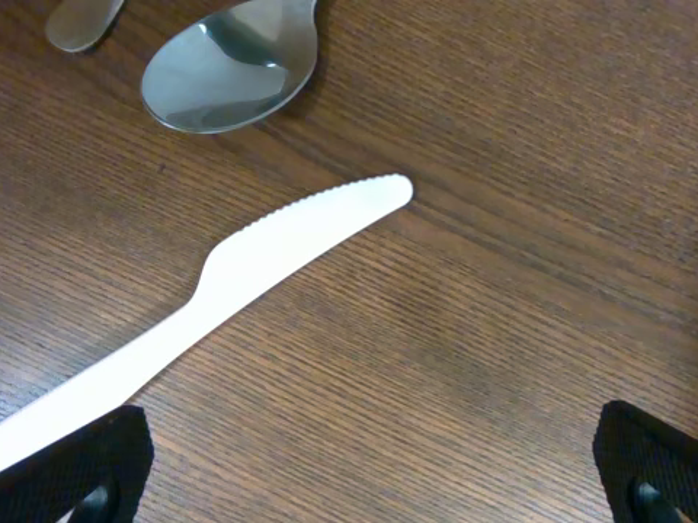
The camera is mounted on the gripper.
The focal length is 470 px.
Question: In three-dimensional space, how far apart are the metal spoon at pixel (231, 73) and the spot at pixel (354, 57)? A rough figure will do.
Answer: Approximately 0.04 meters.

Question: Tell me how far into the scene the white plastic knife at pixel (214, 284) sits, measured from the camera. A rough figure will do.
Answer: Approximately 0.16 meters.

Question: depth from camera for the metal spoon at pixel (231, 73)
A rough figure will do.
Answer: Approximately 0.15 meters.

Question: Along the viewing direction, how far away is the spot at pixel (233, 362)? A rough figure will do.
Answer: Approximately 0.16 meters.

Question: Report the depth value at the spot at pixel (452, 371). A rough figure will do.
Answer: Approximately 0.16 meters.

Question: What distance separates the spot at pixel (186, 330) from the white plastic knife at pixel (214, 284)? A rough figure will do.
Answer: Approximately 0.02 meters.

